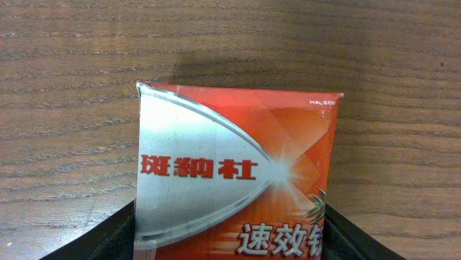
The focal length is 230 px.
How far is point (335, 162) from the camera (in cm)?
11.4
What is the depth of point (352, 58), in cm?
11.6
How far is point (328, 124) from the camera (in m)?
0.075
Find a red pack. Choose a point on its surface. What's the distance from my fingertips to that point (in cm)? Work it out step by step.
Where the fingertips would meet: at (227, 215), depth ≈ 9.5 cm
Red pack: at (235, 143), depth ≈ 7.4 cm
Forward = object depth − fingertip depth = 7.4 − 9.5 = -2.1 cm
Right of the fingertips ≈ 0.3 cm
Down from the fingertips ≈ -3.0 cm
Total distance = √(forward² + right² + down²) = √((-2.1)² + 0.3² + (-3.0)²) = 3.7 cm
